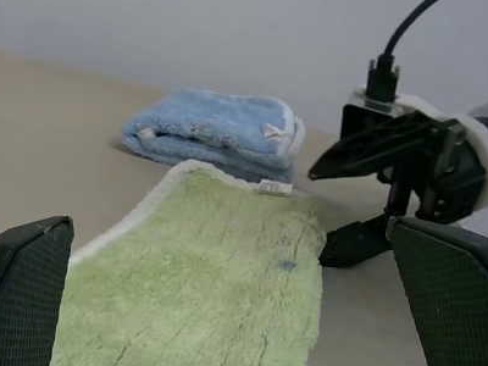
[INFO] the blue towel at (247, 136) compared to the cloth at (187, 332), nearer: The cloth
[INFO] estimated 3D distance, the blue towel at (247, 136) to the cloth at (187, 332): 19.8 centimetres
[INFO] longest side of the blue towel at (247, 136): 13.0 centimetres
